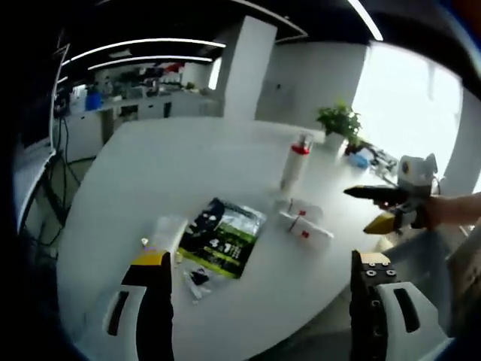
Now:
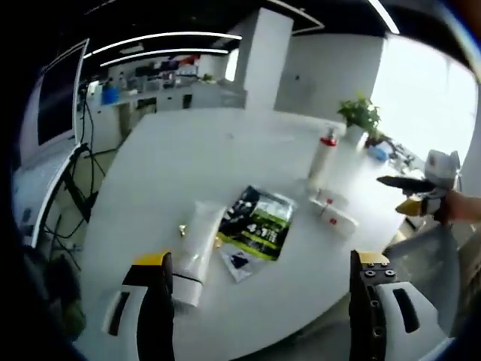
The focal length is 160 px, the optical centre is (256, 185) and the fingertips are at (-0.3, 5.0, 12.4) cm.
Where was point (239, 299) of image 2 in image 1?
[199, 317]
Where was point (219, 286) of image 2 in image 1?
[178, 304]
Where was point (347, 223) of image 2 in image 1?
[321, 236]
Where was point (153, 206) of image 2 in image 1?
[119, 218]
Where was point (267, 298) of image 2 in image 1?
[230, 318]
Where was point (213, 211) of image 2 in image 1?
[175, 225]
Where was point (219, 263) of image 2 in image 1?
[178, 280]
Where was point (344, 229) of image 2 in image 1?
[317, 243]
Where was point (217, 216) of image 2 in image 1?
[179, 231]
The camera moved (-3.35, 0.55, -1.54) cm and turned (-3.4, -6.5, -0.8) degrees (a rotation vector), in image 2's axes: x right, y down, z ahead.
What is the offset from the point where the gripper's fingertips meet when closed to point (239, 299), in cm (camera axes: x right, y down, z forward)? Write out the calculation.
In image 1: (199, 317)
Lens distortion: too large to triangulate
Depth by eye ≈ 16.9 cm
Right of the camera ≈ -2.3 cm
Down from the camera ≈ 15.0 cm
From the fingertips = (right, down, depth) - fingertips = (-2.3, 15.0, 16.9) - (-0.3, 5.0, 12.4) = (-2.0, 10.0, 4.5) cm
Would the fingertips close on that exact spot? no
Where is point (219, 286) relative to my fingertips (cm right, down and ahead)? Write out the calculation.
In image 1: (178, 304)
Lens distortion: too large to triangulate
Depth by eye ≈ 17.9 cm
Right of the camera ≈ -5.1 cm
Down from the camera ≈ 13.7 cm
From the fingertips = (right, down, depth) - fingertips = (-5.1, 13.7, 17.9) - (-0.3, 5.0, 12.4) = (-4.8, 8.7, 5.5) cm
Would the fingertips close on that exact spot? no
